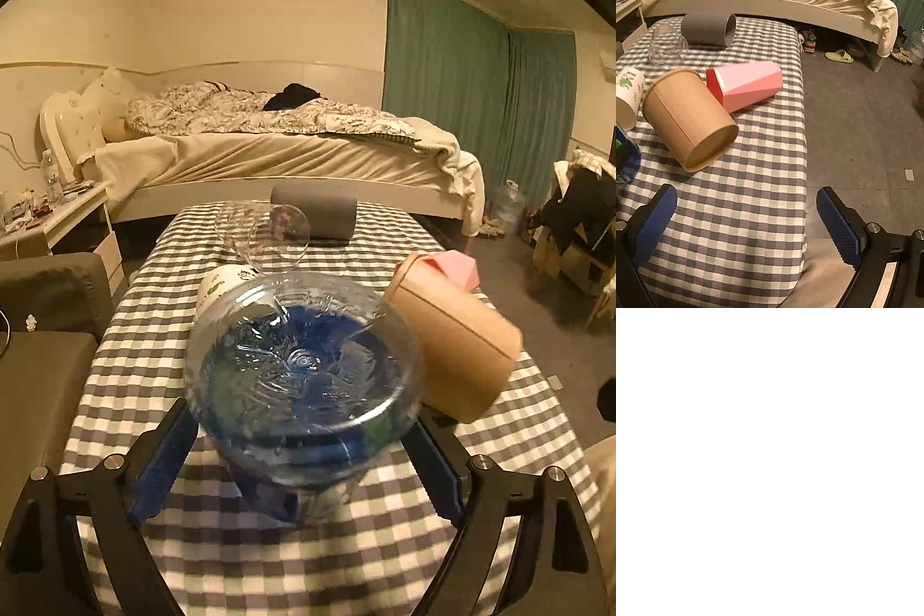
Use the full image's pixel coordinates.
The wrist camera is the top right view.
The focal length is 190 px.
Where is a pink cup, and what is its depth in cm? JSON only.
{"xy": [747, 85], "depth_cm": 22.9}
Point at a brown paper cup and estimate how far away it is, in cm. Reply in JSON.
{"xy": [689, 119], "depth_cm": 17.0}
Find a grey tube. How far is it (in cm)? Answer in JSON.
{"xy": [709, 31], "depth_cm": 31.9}
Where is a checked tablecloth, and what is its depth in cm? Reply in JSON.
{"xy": [747, 162], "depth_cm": 22.8}
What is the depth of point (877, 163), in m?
0.802
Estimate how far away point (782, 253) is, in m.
0.171
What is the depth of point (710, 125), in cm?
17.0
